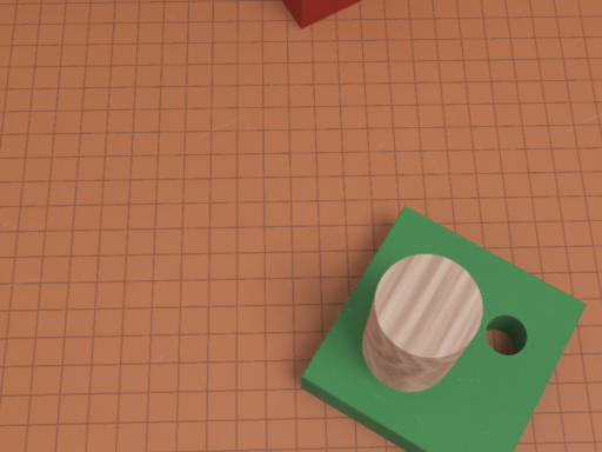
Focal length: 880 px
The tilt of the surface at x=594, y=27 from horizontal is 0°.
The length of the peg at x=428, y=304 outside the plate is 6 centimeters.
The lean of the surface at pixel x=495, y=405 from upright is 90°.
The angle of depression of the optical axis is 68°.
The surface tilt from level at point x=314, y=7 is 90°.
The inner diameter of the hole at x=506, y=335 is 2 centimeters.
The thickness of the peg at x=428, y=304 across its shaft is 4 centimeters.
